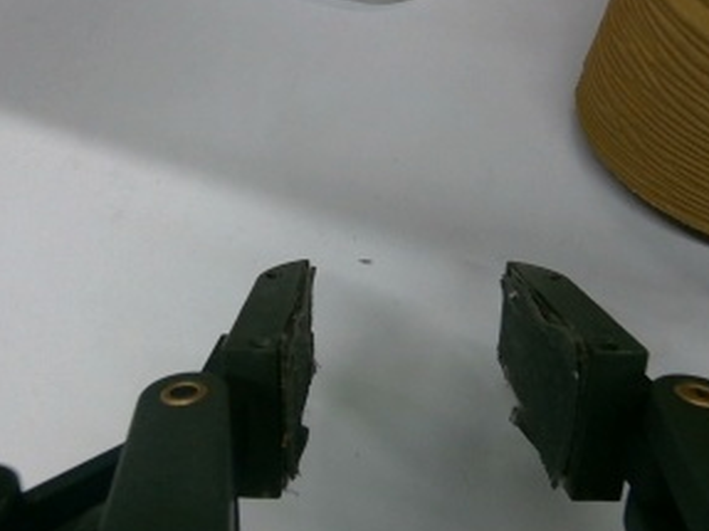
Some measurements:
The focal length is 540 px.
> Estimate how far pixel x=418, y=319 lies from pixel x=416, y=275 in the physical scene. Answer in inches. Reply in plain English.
About 0.4 in, straight-line.
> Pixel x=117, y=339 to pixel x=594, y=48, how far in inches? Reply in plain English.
Straight line: 5.3 in.
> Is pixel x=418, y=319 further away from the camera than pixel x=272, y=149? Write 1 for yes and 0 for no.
0
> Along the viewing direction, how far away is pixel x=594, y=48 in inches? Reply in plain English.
I'd estimate 5.1 in.
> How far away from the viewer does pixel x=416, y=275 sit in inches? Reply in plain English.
Around 5.0 in.
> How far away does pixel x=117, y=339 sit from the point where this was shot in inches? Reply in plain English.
That's 5.0 in.
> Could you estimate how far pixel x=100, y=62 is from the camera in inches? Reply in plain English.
It's roughly 6.4 in from the lens.
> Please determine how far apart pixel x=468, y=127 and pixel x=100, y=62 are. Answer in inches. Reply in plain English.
Best guess: 4.4 in.
